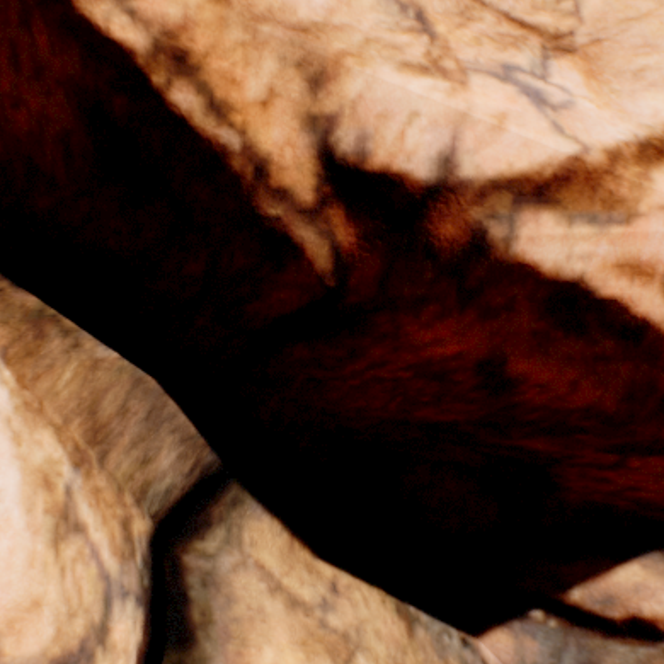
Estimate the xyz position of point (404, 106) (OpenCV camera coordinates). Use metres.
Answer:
(0.44, -1.42, 3.44)

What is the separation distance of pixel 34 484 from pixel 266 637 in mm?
2058

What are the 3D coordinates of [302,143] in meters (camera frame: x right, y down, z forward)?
(-0.20, -1.20, 3.44)

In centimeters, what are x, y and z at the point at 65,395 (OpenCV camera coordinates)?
(-187, 44, 368)

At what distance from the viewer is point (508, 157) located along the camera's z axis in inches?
138

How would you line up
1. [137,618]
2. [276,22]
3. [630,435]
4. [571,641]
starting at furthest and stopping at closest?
1. [571,641]
2. [630,435]
3. [276,22]
4. [137,618]

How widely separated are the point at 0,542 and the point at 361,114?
315 centimetres

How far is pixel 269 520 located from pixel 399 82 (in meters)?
3.60

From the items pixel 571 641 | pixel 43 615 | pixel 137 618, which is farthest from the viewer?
pixel 571 641

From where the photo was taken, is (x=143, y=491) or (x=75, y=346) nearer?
(x=75, y=346)

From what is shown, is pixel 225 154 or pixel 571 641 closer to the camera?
pixel 225 154

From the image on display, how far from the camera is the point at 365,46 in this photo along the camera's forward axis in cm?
356

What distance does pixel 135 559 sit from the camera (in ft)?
11.6

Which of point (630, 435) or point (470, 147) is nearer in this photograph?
point (470, 147)

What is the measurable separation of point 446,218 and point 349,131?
827 mm

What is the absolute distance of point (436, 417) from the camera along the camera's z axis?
14.9ft

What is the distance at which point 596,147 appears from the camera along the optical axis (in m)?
3.63

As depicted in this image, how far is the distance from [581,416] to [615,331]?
665 millimetres

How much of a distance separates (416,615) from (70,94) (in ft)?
16.5

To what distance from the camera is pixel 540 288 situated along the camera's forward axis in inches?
144

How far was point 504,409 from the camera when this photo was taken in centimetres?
419

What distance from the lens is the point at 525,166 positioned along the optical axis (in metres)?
3.51

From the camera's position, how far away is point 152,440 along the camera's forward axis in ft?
13.5
